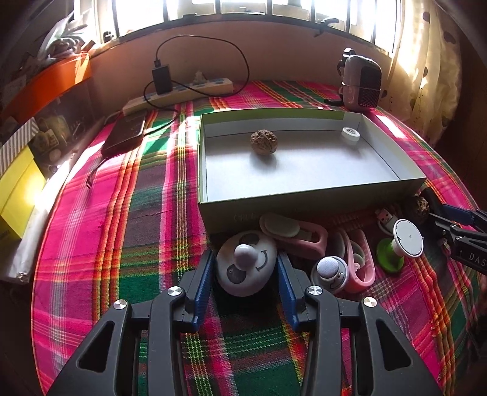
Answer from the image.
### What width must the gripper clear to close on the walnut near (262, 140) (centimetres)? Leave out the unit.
2.8

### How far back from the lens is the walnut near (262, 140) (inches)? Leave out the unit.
7.3

